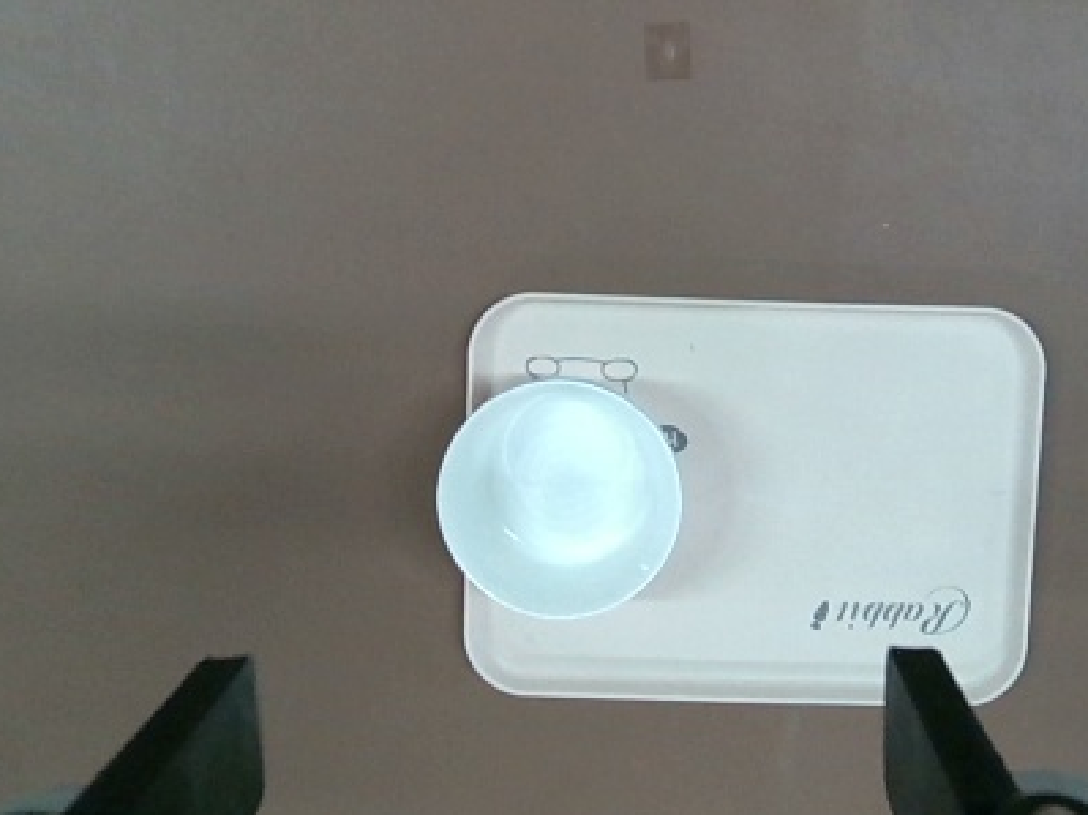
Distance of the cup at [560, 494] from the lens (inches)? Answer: 21.8
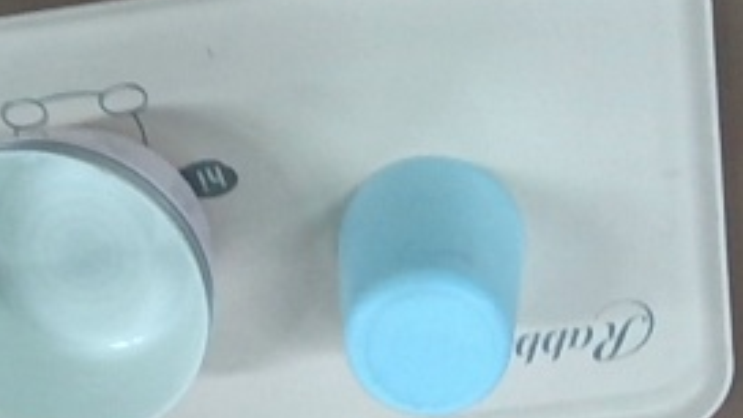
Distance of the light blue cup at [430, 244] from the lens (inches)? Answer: 14.1
